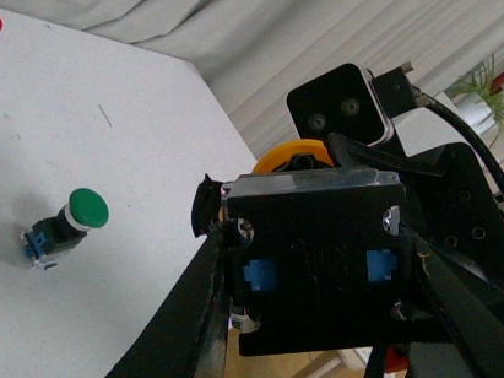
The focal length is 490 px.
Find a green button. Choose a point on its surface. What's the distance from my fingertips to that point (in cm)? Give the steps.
Where the fingertips would meet: pixel (307, 232), depth ≈ 10.2 cm
Green button: pixel (87, 205), depth ≈ 40.7 cm
Forward = object depth - fingertip depth = 40.7 - 10.2 = 30.5 cm
Right of the fingertips ≈ -15.6 cm
Down from the fingertips ≈ 4.2 cm
Distance = √(forward² + right² + down²) = √(30.5² + (-15.6)² + 4.2²) = 34.5 cm
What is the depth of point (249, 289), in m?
0.087
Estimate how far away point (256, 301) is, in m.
0.087
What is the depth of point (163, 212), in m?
0.620
